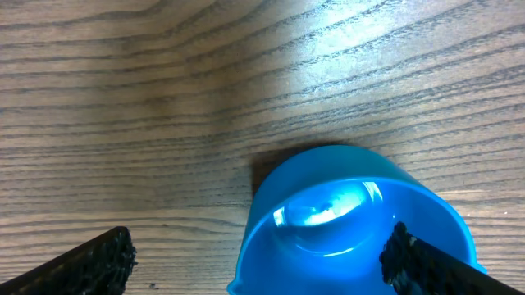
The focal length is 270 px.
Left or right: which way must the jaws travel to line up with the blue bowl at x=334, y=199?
Pretty sure it's right.
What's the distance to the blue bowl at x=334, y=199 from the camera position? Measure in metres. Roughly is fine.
That's 0.14 m.
